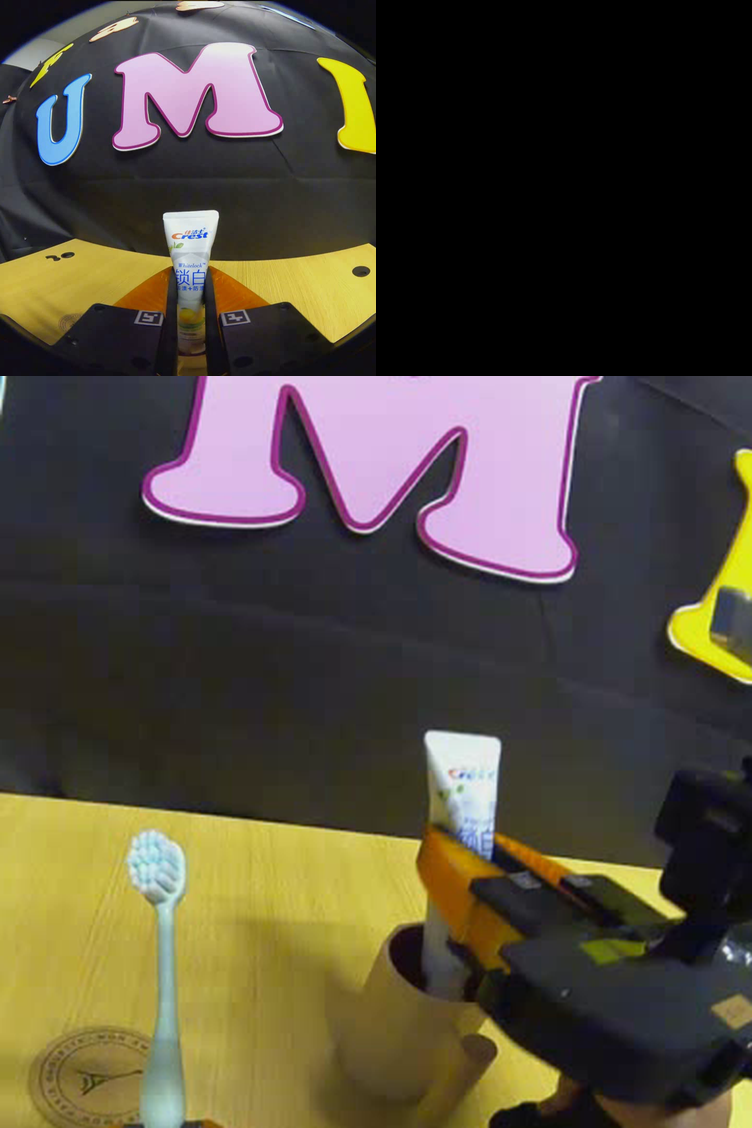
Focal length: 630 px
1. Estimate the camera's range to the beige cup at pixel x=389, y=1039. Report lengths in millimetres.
About 299 mm
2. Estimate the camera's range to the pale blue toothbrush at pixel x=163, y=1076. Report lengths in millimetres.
About 120 mm
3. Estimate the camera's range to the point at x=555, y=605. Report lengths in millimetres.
About 545 mm
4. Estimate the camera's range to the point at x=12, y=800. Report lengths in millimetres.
About 530 mm
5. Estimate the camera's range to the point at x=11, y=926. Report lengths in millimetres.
About 363 mm
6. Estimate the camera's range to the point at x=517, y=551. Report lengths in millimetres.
About 510 mm
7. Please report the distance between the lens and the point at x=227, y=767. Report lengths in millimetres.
About 566 mm
